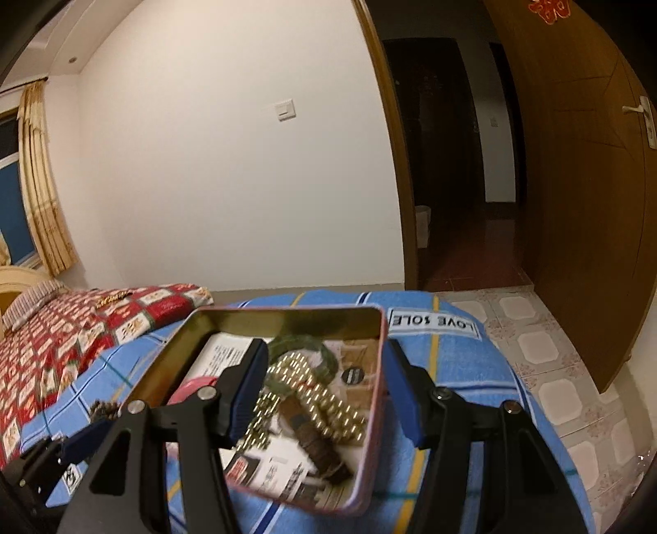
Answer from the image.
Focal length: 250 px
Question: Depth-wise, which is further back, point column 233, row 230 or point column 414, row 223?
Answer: point column 233, row 230

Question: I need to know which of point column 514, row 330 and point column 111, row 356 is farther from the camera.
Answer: point column 514, row 330

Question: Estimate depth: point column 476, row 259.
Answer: approx. 59.5 inches

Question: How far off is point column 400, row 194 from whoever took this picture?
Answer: approx. 41.2 inches

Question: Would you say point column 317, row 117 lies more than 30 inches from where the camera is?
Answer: yes

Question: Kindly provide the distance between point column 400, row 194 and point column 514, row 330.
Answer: approx. 32.1 inches

